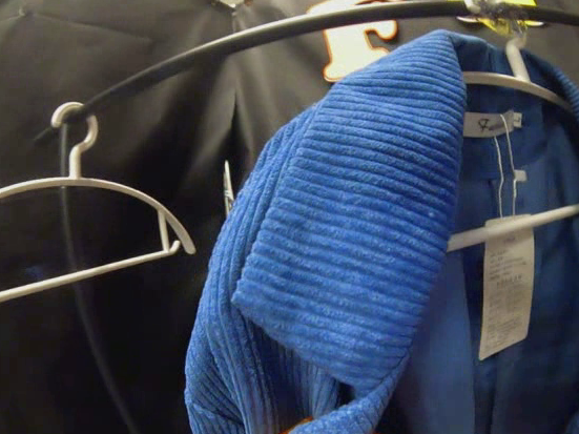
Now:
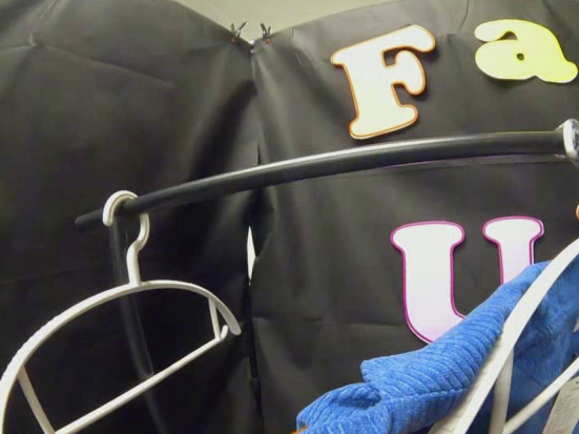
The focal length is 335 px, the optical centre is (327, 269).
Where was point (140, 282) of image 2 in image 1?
[79, 177]
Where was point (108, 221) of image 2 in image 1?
[57, 125]
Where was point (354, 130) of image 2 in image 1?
[328, 73]
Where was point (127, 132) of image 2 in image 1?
[103, 80]
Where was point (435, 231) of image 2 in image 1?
hidden
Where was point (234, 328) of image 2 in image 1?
[187, 245]
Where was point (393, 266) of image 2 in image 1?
hidden
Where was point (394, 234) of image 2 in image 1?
hidden
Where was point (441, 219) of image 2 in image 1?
hidden
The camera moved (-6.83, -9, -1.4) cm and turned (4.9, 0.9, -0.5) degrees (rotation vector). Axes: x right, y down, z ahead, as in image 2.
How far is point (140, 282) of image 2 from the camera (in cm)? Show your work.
Same point in image 1: (79, 177)
Lens distortion: too large to triangulate
Depth by eye ≈ 25.2 cm
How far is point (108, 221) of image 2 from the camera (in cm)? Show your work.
Same point in image 1: (57, 125)
Lens distortion: too large to triangulate
Depth by eye ≈ 22.5 cm
